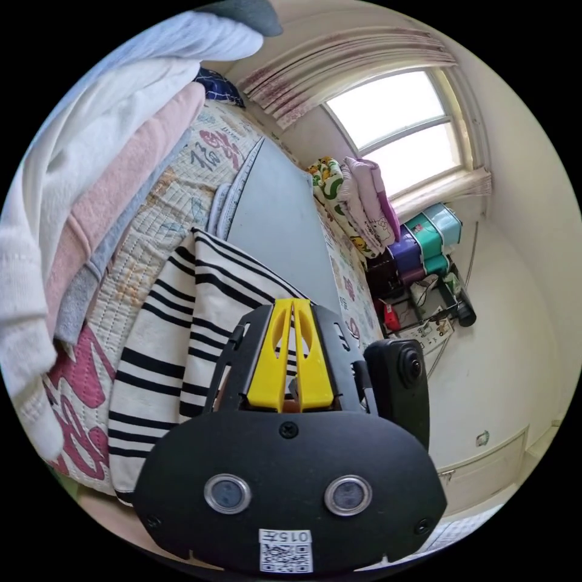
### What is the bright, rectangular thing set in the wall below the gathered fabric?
It is a window.

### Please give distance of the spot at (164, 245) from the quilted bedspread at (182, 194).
Around 6.5 in, point to point.

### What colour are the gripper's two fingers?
Bright yellow

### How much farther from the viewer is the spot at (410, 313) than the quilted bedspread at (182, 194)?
89.6 in more distance.

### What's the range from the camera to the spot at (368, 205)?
Maybe 55.6 in.

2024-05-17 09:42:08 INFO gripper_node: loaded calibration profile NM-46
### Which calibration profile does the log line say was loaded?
NM-46

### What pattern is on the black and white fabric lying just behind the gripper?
Stripes

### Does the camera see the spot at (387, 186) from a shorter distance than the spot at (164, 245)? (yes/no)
no

